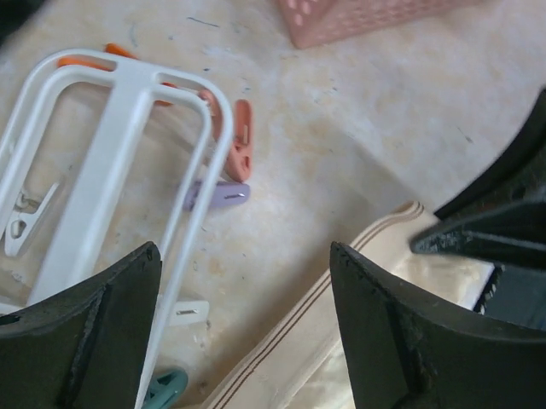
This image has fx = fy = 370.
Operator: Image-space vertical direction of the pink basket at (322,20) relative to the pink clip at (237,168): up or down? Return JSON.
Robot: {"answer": "up"}
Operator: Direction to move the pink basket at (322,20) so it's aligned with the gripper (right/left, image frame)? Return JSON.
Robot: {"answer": "left"}
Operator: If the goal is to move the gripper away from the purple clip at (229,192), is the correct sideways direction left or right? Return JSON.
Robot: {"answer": "right"}
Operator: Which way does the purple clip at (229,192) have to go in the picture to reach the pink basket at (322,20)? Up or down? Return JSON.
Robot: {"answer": "up"}
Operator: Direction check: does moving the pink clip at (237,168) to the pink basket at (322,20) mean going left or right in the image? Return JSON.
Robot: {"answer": "right"}
